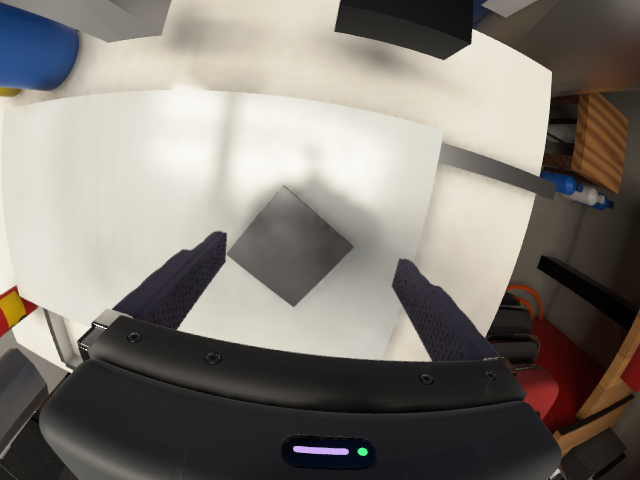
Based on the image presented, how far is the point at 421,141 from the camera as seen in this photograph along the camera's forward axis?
0.808 feet

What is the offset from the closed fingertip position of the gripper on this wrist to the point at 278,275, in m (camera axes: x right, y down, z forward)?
(-0.035, 0.020, 0.069)

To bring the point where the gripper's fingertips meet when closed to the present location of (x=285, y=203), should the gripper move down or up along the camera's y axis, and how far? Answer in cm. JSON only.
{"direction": "up", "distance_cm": 4.8}

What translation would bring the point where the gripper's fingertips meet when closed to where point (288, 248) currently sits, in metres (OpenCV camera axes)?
(-0.024, -0.007, 0.061)

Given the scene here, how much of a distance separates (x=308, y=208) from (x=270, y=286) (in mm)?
88

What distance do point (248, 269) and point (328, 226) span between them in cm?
8.9

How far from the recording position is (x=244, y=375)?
6.3 cm

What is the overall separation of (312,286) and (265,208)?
90 millimetres

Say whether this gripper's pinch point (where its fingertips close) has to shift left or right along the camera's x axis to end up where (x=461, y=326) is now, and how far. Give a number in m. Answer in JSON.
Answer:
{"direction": "right", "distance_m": 0.074}

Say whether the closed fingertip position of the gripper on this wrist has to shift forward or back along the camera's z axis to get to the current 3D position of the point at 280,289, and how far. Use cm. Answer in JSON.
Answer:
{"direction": "forward", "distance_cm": 7.3}

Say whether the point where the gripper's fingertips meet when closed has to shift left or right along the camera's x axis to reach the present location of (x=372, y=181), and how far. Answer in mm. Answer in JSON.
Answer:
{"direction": "right", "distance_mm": 55}

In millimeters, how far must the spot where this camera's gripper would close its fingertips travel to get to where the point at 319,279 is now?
75

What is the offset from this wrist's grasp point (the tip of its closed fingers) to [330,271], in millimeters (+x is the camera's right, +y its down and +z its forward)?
(16, 16, 75)

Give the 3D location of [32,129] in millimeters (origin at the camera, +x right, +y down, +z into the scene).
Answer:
(-379, -146, 216)

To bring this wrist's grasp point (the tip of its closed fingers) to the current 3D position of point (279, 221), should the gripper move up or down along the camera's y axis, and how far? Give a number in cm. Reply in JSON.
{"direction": "up", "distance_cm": 3.2}

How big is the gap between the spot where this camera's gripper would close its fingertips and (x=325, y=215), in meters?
0.07

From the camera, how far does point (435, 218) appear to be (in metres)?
0.31

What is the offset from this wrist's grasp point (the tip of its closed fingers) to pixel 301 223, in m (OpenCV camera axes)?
(-0.011, -0.030, 0.054)

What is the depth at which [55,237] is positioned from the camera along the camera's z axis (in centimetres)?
26.2

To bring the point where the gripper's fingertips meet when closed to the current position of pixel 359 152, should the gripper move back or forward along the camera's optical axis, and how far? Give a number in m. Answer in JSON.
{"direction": "forward", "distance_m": 0.041}
